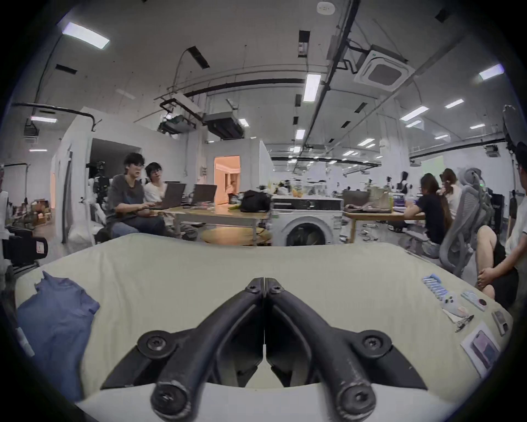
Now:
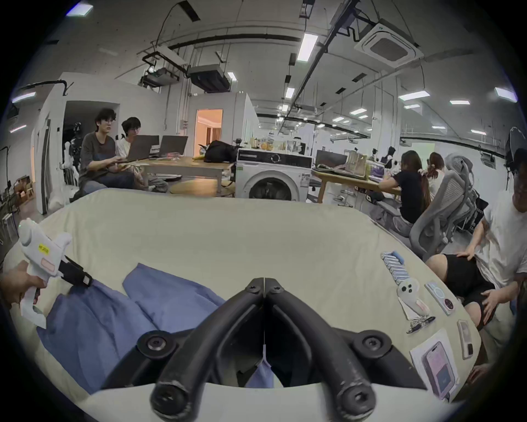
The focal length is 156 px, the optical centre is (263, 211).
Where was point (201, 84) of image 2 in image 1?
[217, 131]
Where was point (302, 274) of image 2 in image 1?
[368, 310]
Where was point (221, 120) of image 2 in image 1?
[239, 166]
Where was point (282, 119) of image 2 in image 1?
[294, 161]
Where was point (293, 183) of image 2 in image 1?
[326, 226]
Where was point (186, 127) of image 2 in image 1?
[205, 173]
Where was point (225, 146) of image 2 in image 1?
[259, 195]
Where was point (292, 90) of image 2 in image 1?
[302, 131]
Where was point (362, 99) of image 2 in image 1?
[367, 128]
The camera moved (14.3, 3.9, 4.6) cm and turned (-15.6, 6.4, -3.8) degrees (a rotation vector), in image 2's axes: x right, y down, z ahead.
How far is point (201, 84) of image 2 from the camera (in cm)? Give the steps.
Same point in image 1: (217, 131)
Lens distortion: too large to triangulate
Estimated depth: about 386.7 cm
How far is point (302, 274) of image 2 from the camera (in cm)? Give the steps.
Same point in image 1: (368, 310)
Lens distortion: too large to triangulate
Estimated depth: about 36.5 cm
